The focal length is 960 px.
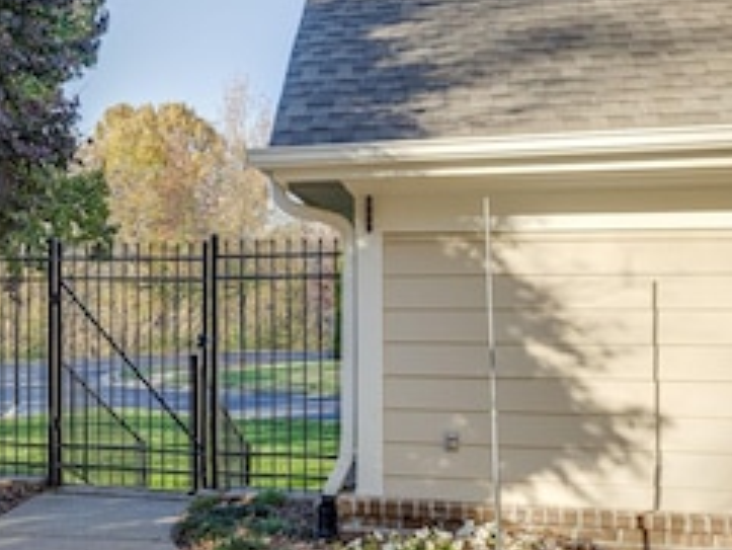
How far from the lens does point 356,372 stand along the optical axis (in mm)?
5933

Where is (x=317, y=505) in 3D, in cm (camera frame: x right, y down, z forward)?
(-34, 152, 631)

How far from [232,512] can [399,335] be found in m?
1.70

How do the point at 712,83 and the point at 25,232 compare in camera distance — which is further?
the point at 25,232

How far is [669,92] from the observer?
554 cm

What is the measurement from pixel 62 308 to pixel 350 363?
2.69 meters

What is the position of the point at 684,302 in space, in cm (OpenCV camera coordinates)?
(173, 16, 573)

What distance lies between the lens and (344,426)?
617 centimetres

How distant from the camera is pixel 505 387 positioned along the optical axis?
577cm

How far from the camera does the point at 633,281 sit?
5743 millimetres

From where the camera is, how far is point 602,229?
5.74 meters

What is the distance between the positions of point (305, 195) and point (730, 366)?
8.39 ft

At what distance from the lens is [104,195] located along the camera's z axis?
12833mm

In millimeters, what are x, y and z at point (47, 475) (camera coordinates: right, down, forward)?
(-2575, 1618, 7394)

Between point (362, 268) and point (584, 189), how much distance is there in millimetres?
1324

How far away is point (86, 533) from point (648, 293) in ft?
12.2

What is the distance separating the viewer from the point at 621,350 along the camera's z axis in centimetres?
575

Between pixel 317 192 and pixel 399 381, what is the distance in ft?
4.04

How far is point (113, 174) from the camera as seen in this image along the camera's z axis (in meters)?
27.6
